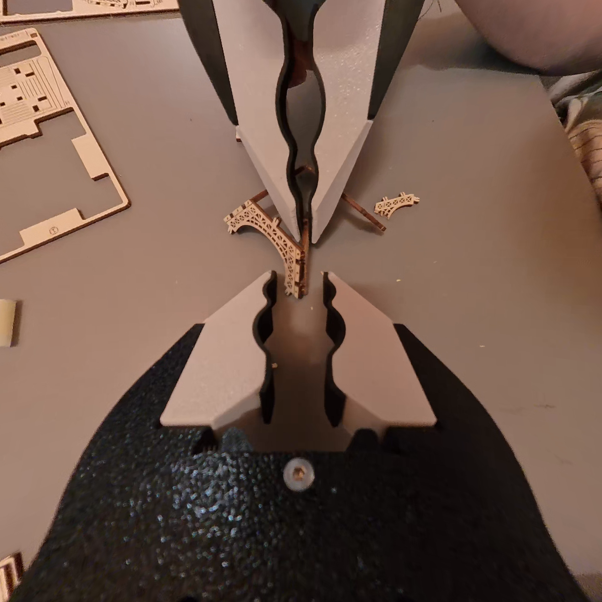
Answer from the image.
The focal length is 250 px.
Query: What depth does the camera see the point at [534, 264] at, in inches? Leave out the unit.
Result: 6.8
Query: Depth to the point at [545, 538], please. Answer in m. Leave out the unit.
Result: 0.046
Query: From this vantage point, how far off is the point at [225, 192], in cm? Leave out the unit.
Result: 16.9
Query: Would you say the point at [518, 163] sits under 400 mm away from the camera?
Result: yes
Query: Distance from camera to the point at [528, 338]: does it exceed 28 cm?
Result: no
